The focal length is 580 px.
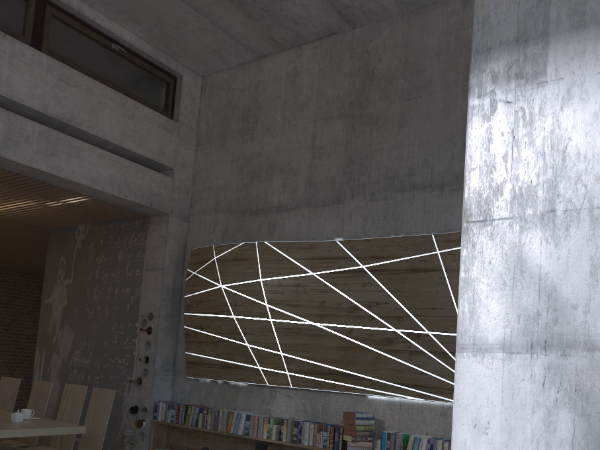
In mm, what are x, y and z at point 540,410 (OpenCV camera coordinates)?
(600, 459, 1391)

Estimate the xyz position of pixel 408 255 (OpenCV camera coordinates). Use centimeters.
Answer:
(102, 29, 545)

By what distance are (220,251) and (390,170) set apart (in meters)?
2.06

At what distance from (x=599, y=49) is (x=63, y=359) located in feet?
25.1

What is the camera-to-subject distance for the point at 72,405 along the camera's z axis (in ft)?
19.0

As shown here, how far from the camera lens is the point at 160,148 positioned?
7081 mm

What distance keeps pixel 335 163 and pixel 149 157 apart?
87.9 inches

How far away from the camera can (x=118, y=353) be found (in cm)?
706

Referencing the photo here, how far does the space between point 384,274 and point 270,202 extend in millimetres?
1728

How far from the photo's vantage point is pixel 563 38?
161 centimetres

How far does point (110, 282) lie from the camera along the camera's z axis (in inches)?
293

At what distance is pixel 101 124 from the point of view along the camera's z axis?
21.1ft

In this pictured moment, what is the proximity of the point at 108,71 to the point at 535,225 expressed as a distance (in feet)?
20.0

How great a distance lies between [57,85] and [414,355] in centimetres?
439

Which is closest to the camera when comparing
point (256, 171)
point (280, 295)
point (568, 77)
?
point (568, 77)

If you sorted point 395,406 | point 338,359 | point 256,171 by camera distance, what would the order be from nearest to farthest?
point 395,406, point 338,359, point 256,171

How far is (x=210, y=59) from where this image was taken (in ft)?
24.2

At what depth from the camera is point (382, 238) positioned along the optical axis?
564cm

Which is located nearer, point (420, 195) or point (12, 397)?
point (420, 195)

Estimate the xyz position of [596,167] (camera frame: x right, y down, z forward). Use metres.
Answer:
(0.74, -0.14, 1.48)

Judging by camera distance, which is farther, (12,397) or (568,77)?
(12,397)

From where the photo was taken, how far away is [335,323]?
566 centimetres

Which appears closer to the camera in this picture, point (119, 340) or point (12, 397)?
point (12, 397)
